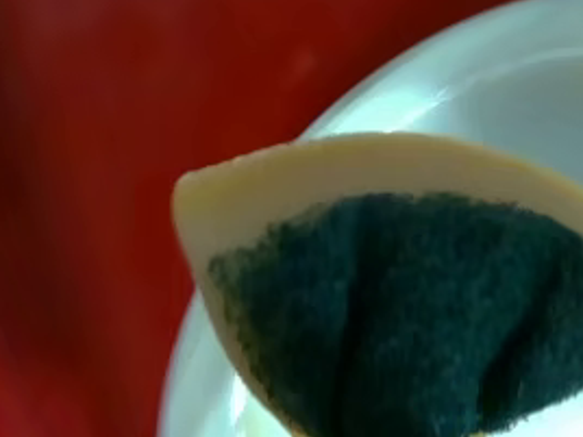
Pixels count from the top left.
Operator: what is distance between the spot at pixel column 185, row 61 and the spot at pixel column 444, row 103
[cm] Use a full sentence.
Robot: A straight line from the spot at pixel column 185, row 61 to the spot at pixel column 444, row 103 would be 5.2 cm long.
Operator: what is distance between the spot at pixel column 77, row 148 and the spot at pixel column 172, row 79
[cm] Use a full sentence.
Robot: A straight line from the spot at pixel column 77, row 148 to the spot at pixel column 172, row 79 would be 2.3 cm long.
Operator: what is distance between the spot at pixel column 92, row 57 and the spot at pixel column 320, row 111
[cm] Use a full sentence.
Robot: A straight line from the spot at pixel column 92, row 57 to the spot at pixel column 320, row 111 would be 4.4 cm long.
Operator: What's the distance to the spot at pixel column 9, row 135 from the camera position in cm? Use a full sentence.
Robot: The distance from the camera to the spot at pixel column 9, row 135 is 14.3 cm.
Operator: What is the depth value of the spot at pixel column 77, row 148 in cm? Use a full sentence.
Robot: From the lens, the spot at pixel column 77, row 148 is about 14.4 cm away.
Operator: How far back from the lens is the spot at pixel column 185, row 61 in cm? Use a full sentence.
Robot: The depth of the spot at pixel column 185, row 61 is 14.2 cm.
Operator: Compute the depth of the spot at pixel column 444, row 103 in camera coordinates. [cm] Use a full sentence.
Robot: The distance from the camera to the spot at pixel column 444, row 103 is 14.5 cm.
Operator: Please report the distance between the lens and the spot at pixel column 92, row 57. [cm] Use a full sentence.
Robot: The camera is separated from the spot at pixel column 92, row 57 by 14.1 cm.
